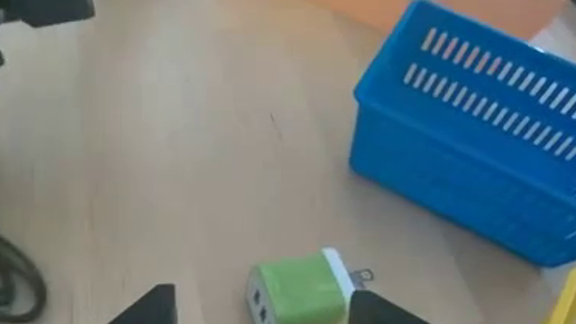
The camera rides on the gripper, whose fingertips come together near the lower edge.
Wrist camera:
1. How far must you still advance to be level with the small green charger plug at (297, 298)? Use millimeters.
About 92 mm along the axis.
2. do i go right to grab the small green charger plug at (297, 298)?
Yes
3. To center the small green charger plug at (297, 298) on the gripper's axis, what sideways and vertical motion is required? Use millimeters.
Move the gripper 17 mm right and 42 mm down.
